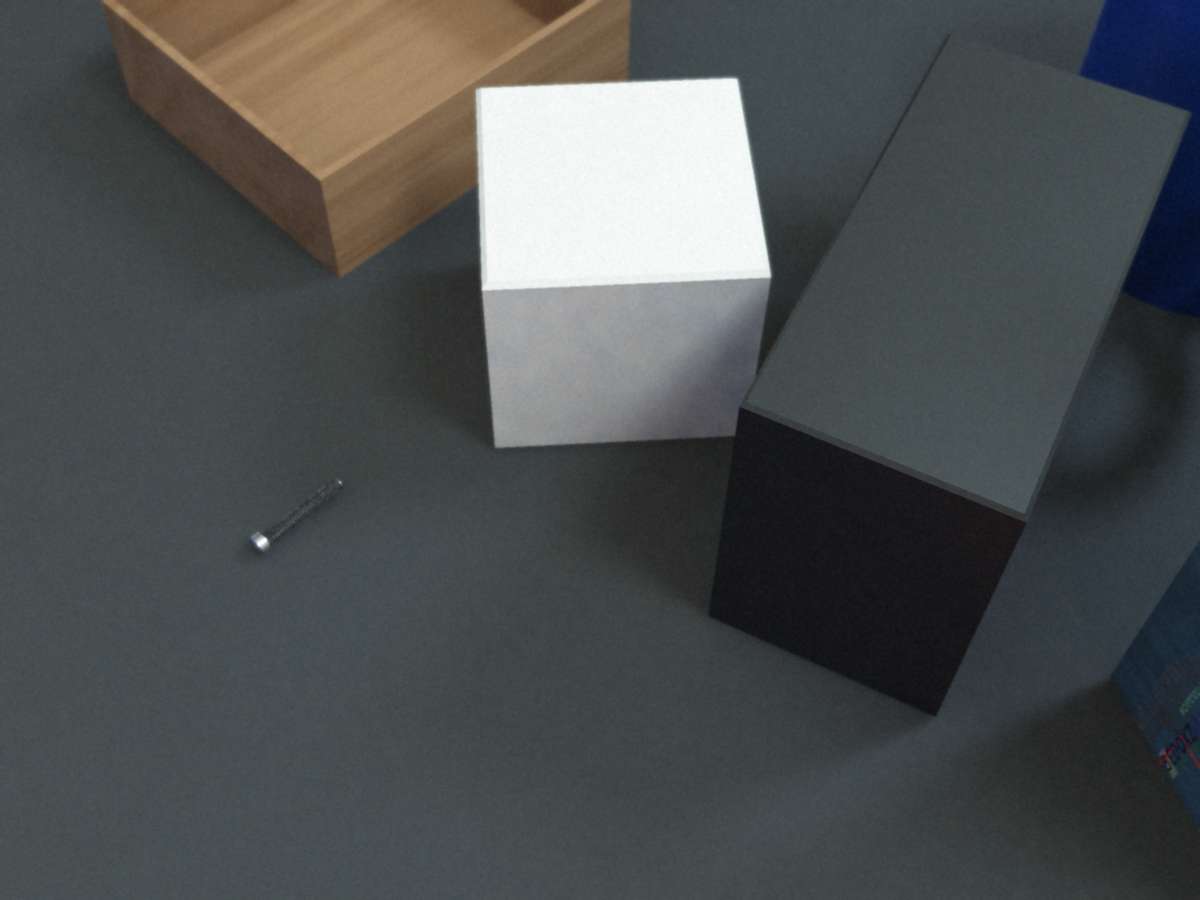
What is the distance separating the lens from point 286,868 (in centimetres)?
26.8

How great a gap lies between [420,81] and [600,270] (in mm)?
125

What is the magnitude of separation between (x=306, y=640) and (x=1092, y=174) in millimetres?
170

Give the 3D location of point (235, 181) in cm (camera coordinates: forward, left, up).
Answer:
(35.7, 8.6, 6.4)

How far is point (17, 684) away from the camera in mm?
287

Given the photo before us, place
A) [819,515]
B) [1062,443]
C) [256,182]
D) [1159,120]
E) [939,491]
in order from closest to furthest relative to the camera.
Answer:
[939,491], [819,515], [1159,120], [1062,443], [256,182]

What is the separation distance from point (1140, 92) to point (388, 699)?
0.195 m

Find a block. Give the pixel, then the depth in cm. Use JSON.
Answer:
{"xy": [618, 260], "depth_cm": 27.8}

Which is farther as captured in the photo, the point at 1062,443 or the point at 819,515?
the point at 1062,443

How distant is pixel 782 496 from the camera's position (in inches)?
9.91

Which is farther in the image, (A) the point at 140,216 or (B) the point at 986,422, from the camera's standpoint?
(A) the point at 140,216

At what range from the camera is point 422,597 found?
299mm

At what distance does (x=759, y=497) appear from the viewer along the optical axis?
255 millimetres

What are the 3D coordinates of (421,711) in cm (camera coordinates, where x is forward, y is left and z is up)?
(28.5, 3.4, -4.9)

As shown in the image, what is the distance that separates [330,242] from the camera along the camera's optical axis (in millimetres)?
336

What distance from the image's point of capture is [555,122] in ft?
0.980

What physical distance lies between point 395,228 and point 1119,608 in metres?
0.179

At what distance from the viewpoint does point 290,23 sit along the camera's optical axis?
1.277 ft
